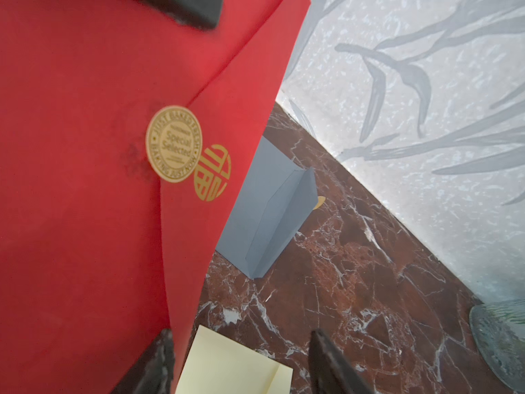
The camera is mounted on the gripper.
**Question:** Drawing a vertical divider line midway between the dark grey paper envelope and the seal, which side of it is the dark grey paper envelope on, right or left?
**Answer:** right

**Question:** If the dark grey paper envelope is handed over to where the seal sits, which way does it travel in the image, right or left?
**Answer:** left

